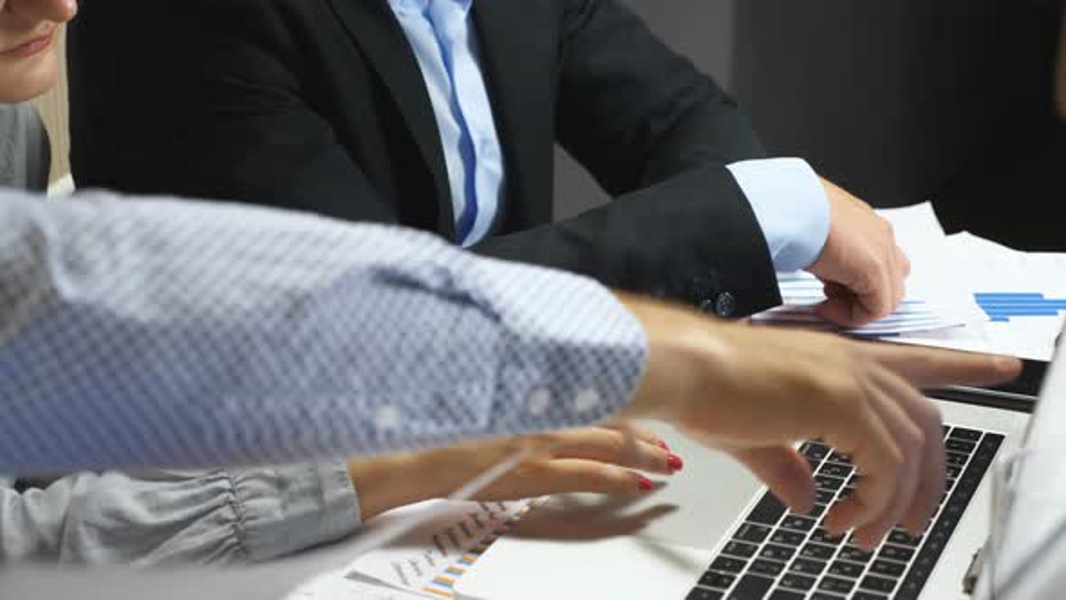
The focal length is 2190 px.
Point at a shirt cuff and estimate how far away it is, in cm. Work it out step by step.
Pixel: (293, 508)
Edges: (239, 517), (355, 497)
Size in pixels = sqrt((355 - 239)^2 + (517 - 497)^2) = 118 px
True size ≈ 7.0 cm
Distance from the camera = focal length * true size / size in pixels = 2190 * 7.0 / 118 = 129.9 cm
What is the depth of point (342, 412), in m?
1.042
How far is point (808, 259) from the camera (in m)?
1.586
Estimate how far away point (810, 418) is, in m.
1.110
